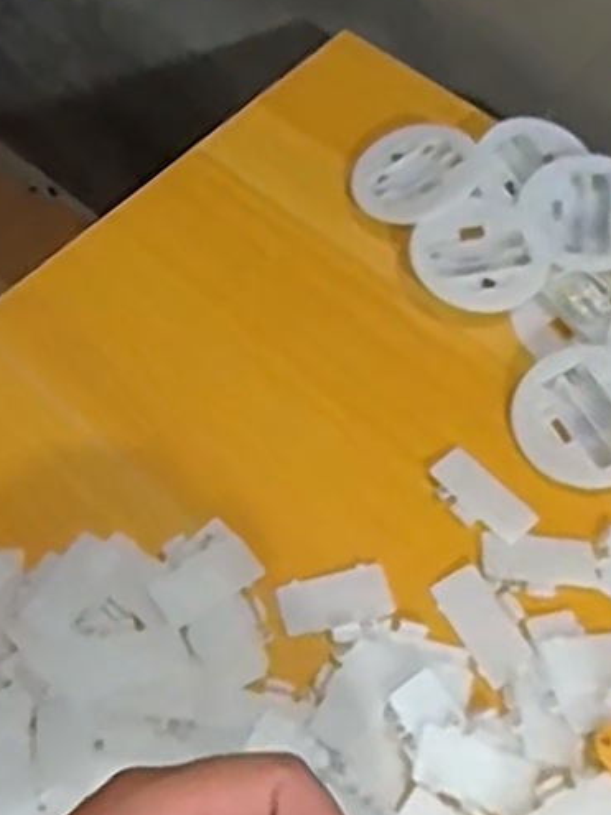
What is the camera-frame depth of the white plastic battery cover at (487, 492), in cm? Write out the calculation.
Edges: (435, 460), (522, 537)
Real size across the line of sight ≈ 5.2 cm
Size in the image = √((522 − 435)² + (537 − 460)²) = 116 px
Focal length ≈ 1080 px
Distance = focal length × real size ÷ size in the image = 1080 × 5.2 ÷ 116 = 48.4 cm
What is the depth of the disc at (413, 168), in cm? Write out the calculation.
Edges: (349, 174), (476, 174)
Real size across the line of sight ≈ 6.9 cm
Size in the image = 476 − 349 = 127 px
Distance = focal length × real size ÷ size in the image = 1080 × 6.9 ÷ 127 = 58.7 cm
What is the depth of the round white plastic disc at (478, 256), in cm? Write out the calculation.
Edges: (408, 256), (546, 256)
Real size across the line of sight ≈ 7.0 cm
Size in the image = 546 − 408 = 138 px
Distance = focal length × real size ÷ size in the image = 1080 × 7.0 ÷ 138 = 54.8 cm
